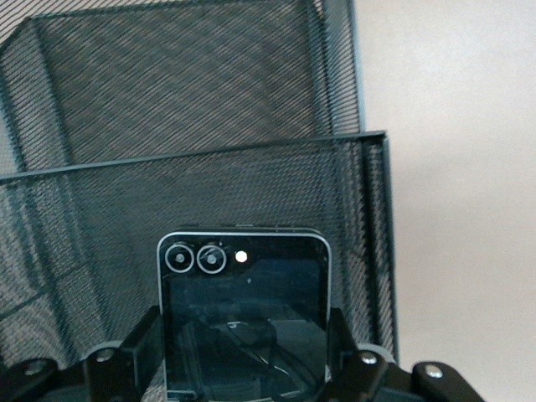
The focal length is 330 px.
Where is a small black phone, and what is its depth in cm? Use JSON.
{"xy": [244, 292], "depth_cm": 14.3}
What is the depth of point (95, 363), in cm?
10.6
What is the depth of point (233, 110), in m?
0.308
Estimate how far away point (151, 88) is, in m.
0.298
